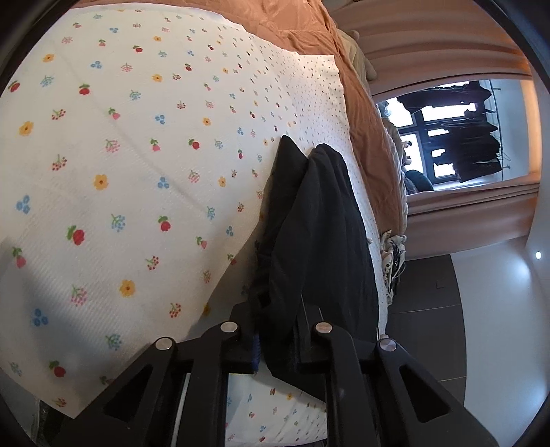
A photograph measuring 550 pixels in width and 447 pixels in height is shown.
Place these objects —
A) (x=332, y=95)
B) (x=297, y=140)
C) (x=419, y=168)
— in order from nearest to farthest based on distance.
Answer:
(x=297, y=140), (x=332, y=95), (x=419, y=168)

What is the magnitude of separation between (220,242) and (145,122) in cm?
8.1

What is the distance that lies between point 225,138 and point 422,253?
2.316 m

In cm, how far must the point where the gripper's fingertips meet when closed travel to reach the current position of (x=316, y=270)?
5.1

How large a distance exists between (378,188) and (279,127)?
77.5cm

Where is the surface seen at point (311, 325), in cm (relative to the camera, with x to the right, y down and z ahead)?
(1.6, 3.9, 8.2)

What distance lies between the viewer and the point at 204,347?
65mm

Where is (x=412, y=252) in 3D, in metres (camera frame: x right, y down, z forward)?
(1.437, 0.207, 1.837)

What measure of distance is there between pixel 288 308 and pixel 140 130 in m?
0.114

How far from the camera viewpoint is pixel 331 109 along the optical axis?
567 mm

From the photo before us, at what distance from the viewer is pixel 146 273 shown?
0.258 ft

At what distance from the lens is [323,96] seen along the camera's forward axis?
523mm

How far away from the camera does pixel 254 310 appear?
9.3cm

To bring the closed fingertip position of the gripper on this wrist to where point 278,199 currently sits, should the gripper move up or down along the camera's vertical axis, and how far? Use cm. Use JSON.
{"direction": "up", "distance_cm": 6.2}

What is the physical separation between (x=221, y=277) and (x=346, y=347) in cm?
7.9

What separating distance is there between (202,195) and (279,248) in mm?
54

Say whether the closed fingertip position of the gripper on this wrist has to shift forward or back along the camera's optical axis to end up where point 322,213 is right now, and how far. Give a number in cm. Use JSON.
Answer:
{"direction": "forward", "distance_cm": 6.5}

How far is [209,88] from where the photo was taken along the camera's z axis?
12.7 cm

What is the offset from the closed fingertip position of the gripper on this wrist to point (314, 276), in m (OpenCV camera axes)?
(0.034, 0.000, 0.035)

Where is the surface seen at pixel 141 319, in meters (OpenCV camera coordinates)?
(-0.056, 0.037, 0.071)

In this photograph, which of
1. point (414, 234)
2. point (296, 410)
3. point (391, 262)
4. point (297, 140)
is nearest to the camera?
point (296, 410)

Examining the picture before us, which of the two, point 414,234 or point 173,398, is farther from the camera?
point 414,234

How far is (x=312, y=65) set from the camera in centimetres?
47.5

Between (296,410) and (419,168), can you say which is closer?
(296,410)

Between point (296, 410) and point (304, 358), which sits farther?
point (296, 410)

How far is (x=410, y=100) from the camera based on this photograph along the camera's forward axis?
130.6 cm

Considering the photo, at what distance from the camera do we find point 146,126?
0.275ft
